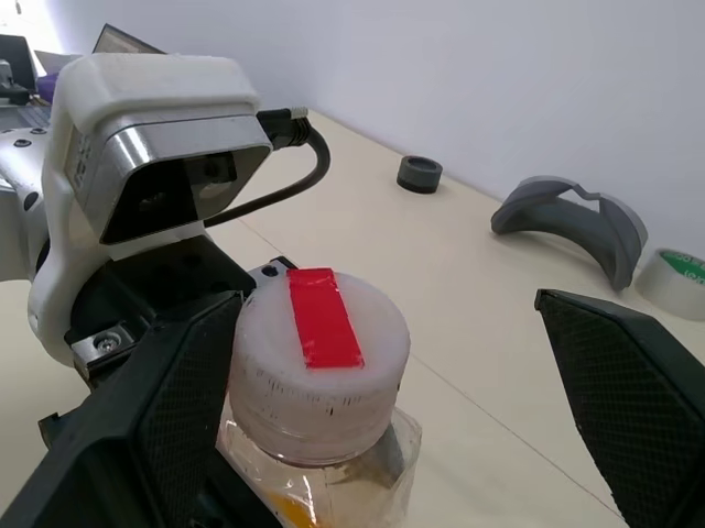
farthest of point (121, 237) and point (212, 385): point (121, 237)
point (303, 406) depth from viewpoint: 3.6 inches
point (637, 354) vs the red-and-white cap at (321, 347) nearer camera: point (637, 354)
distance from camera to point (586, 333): 3.2 inches
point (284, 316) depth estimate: 4.0 inches
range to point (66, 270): 5.0 inches
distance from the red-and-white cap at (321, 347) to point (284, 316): 0.5 inches
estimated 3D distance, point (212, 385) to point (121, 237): 2.3 inches
